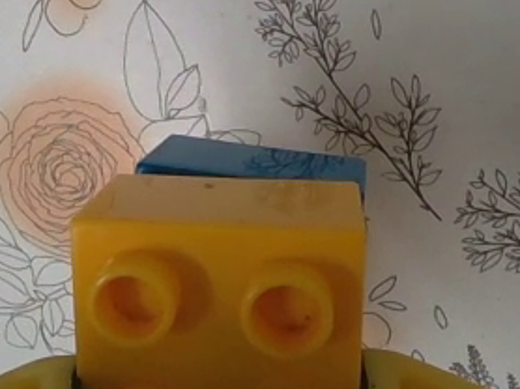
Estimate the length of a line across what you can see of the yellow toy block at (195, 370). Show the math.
Physical size: about 3.1 cm
Edge pixels: (79, 370), (360, 370)
Size in the image = 360 - 79 = 281 px
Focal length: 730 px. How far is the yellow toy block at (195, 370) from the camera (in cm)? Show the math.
Depth = focal length * physical size / size in the image = 730 * 3.1 / 281 = 8.1 cm
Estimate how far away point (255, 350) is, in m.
0.079
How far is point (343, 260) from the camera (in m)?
0.077
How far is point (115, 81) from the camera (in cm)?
16.1
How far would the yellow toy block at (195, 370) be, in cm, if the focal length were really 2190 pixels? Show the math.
Depth = focal length * physical size / size in the image = 2190 * 3.1 / 281 = 24.2 cm
